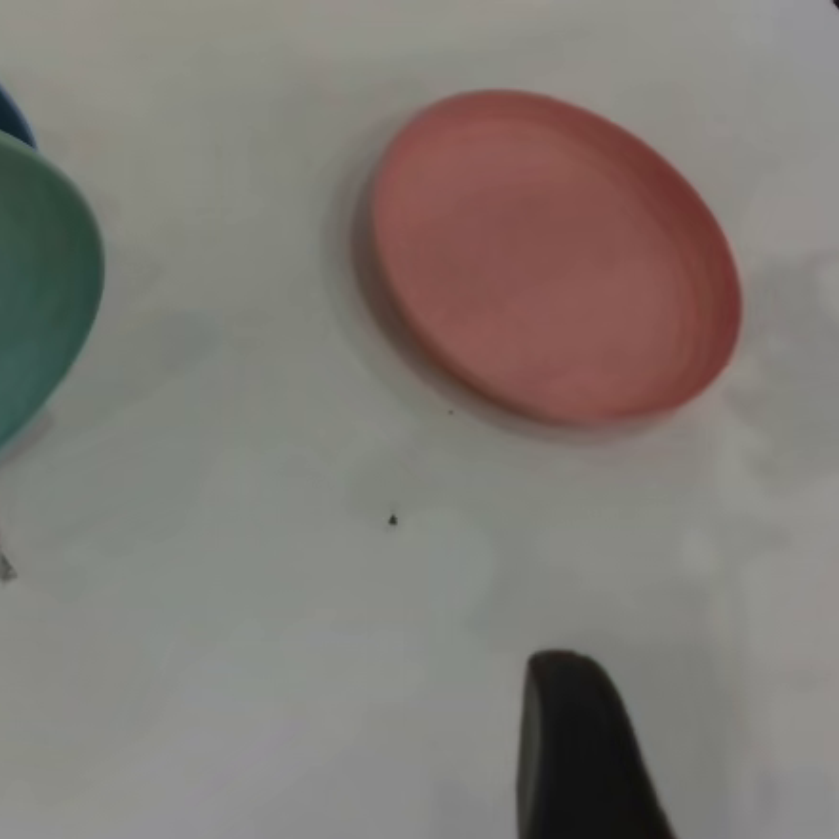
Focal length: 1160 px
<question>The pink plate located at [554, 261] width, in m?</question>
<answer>roughly 0.20 metres</answer>
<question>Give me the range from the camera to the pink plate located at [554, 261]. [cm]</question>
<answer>roughly 61 centimetres</answer>
